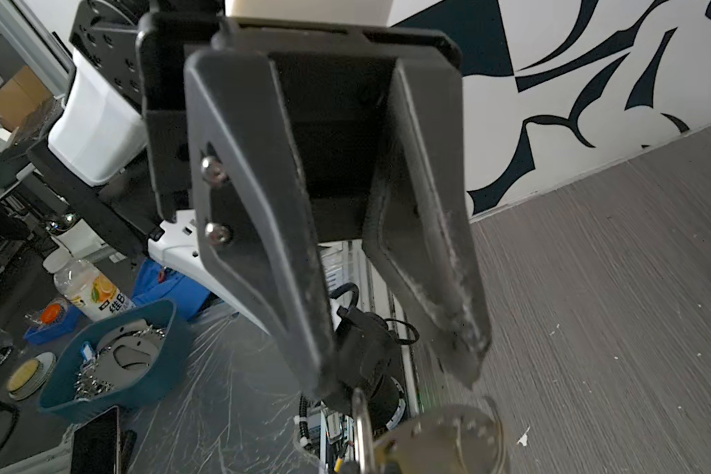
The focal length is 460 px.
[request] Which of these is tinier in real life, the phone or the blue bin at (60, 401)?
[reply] phone
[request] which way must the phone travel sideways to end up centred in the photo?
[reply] right
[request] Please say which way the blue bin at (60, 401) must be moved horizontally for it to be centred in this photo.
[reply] right
